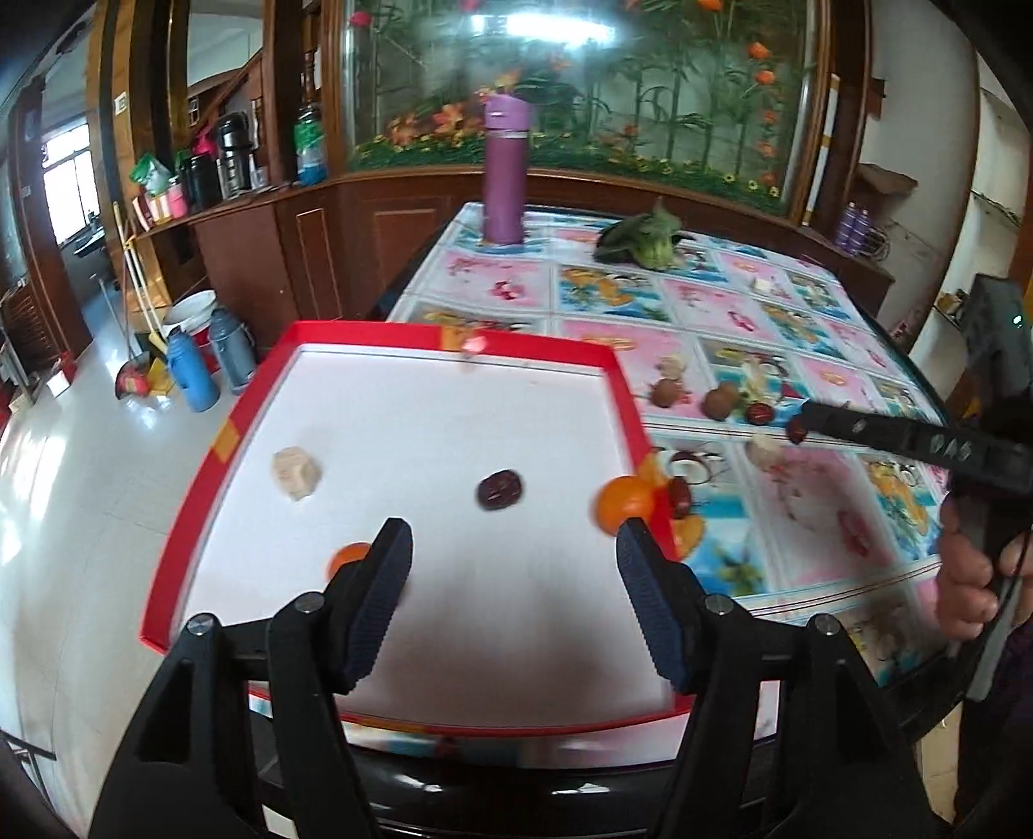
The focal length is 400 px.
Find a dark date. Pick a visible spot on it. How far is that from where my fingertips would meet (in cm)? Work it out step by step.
Where the fingertips would meet: at (511, 529), depth ≈ 13.1 cm
Dark date: at (499, 489), depth ≈ 21.9 cm
Ahead = object depth − fingertip depth = 21.9 − 13.1 = 8.8 cm
Right of the fingertips ≈ -0.7 cm
Down from the fingertips ≈ 0.0 cm
Total distance = √(ahead² + right² + down²) = √(8.8² + (-0.7)² + 0.0²) = 8.8 cm
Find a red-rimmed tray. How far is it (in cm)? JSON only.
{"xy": [194, 497], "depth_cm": 16.9}
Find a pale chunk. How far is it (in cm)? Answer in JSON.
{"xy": [296, 473], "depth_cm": 19.6}
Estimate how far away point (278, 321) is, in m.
1.368
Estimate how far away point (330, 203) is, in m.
1.169
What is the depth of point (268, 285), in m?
1.249
